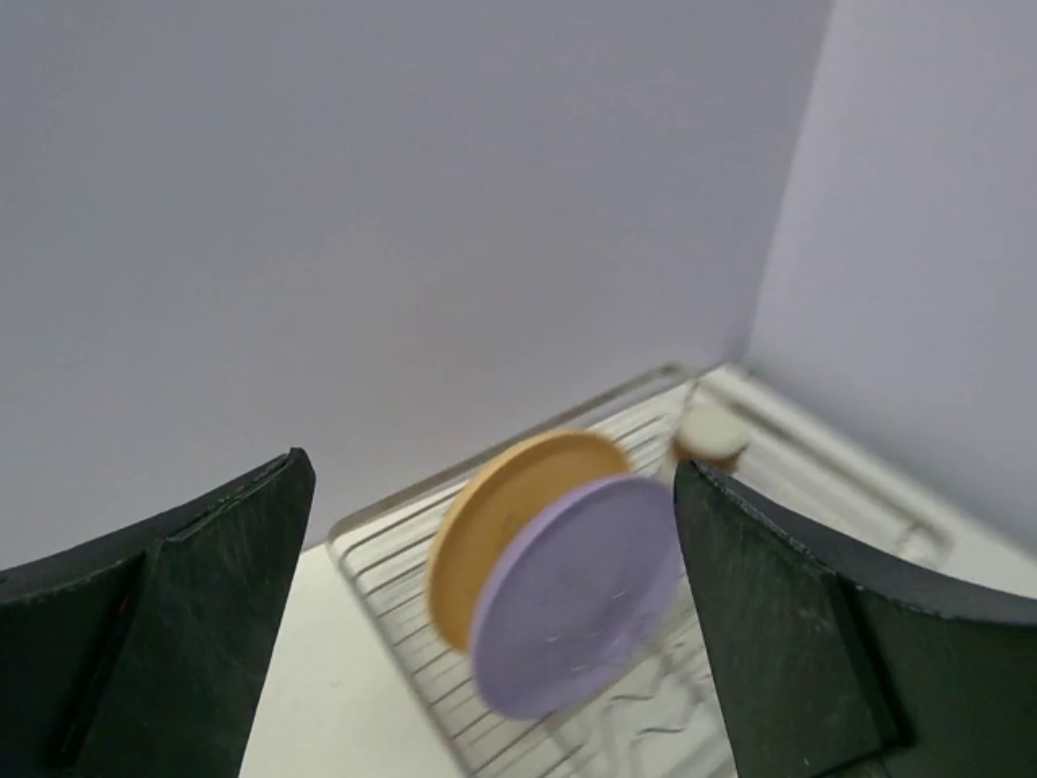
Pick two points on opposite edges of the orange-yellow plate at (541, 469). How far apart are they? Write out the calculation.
Actual size ≈ 16.7 cm
Edge pixels: (430, 606), (588, 433)
Size in pixels = √((588 − 430)² + (606 − 433)²) = 234 px
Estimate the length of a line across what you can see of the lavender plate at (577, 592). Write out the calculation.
Actual size ≈ 19.4 cm
Edge pixels: (489, 705), (663, 485)
Size in pixels = √((663 − 489)² + (705 − 485)²) = 280 px
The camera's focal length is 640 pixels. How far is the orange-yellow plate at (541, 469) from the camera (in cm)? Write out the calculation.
Distance = focal length × actual size / size in pixels = 640 × 16.7 / 234 = 45.7 cm
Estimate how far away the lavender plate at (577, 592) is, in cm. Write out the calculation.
Distance = focal length × actual size / size in pixels = 640 × 19.4 / 280 = 44.3 cm
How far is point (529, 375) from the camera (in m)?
0.66
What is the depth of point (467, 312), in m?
0.57
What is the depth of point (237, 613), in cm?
11.0
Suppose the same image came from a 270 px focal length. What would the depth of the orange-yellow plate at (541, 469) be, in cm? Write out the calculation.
Distance = focal length × actual size / size in pixels = 270 × 16.7 / 234 = 19.3 cm
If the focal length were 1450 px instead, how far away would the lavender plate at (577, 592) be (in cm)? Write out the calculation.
Distance = focal length × actual size / size in pixels = 1450 × 19.4 / 280 = 100.5 cm
